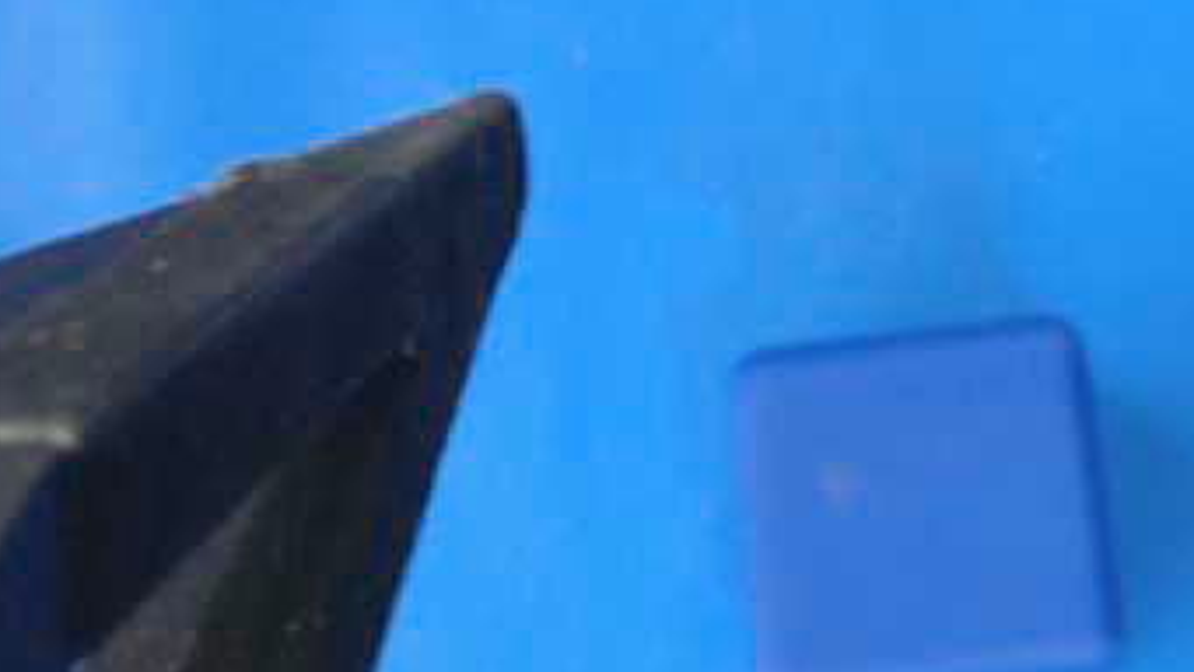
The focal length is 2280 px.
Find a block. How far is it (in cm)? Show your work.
Pixel: (919, 470)
Edge pixels: (752, 529), (1100, 490)
Size in the image = √((1100 − 752)² + (529 − 490)²) = 350 px
Actual size ≈ 3.9 cm
Depth = focal length × actual size ÷ size in the image = 2280 × 3.9 ÷ 350 = 25.4 cm
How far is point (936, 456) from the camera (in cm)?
25.4
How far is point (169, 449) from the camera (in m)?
0.100
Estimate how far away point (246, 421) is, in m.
0.110
